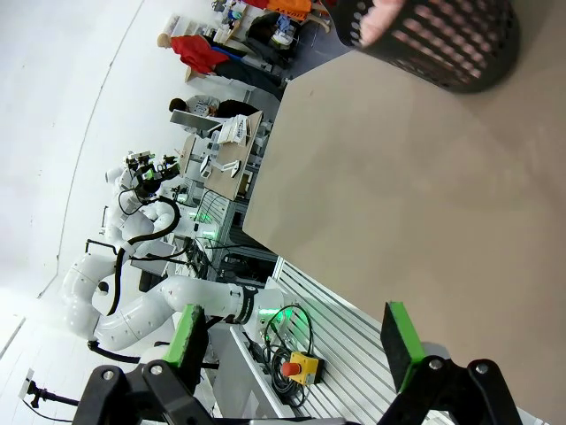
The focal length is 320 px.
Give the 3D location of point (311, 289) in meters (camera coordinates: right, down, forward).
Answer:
(0.083, 0.217, 0.951)

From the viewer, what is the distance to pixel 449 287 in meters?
0.389

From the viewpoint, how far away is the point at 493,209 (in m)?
0.353

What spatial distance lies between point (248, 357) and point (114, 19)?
3861 mm

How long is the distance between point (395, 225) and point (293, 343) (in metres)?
0.608

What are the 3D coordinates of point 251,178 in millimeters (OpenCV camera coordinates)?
(-211, -256, 2046)

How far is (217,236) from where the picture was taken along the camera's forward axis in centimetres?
212.3

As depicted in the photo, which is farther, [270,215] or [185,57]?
[185,57]

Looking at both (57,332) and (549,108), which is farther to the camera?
(57,332)

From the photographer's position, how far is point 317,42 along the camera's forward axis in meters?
3.272

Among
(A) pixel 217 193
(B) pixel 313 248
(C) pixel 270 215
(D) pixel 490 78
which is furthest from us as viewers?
(A) pixel 217 193

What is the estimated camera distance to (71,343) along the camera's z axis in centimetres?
255.0

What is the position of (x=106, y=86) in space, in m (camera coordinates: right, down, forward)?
(-2.043, -1.513, 3.070)

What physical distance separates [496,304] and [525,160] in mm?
183

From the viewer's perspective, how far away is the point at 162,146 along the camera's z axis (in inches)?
137.77

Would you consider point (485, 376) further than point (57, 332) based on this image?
No

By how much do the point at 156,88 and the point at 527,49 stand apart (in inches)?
146.57

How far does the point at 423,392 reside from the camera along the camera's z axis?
0.082 meters

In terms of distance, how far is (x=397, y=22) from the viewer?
30.0cm

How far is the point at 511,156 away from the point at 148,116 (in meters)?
3.707

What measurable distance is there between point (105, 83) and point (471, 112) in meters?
3.796

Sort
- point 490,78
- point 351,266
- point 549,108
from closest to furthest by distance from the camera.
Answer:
point 549,108, point 490,78, point 351,266

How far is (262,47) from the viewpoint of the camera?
3259 millimetres
